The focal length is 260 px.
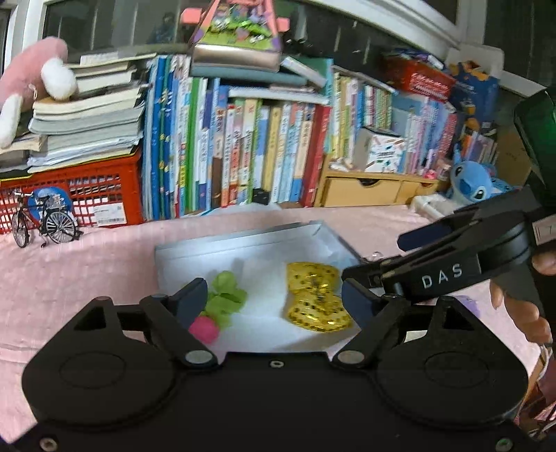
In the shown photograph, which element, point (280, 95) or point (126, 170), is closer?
point (126, 170)

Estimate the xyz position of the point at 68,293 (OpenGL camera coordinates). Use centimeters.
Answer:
(-29.1, -10.4, -26.5)

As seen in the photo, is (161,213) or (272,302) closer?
(272,302)

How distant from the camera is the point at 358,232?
0.518m

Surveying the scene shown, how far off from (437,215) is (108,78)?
0.761 metres

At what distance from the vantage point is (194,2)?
1.457 ft

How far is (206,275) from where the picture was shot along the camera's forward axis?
0.353 m

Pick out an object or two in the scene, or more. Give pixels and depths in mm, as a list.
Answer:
- gold sequin bow (314, 299): 305 mm
- blue plush (476, 184): 558 mm
- shallow grey box (243, 240): 411 mm
- green scrunchie (225, 295): 272 mm

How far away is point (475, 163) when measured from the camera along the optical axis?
574 millimetres

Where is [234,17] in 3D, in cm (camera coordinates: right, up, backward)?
(-8.0, 38.8, -38.4)

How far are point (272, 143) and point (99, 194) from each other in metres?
0.345

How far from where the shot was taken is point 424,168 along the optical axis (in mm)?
657

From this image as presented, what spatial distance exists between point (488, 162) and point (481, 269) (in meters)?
0.890

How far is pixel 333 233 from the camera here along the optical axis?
449 mm

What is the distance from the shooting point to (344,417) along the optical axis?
0.130 ft

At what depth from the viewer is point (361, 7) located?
0.505 metres

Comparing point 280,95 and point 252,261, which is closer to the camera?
point 252,261

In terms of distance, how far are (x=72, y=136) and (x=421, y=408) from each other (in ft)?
1.492
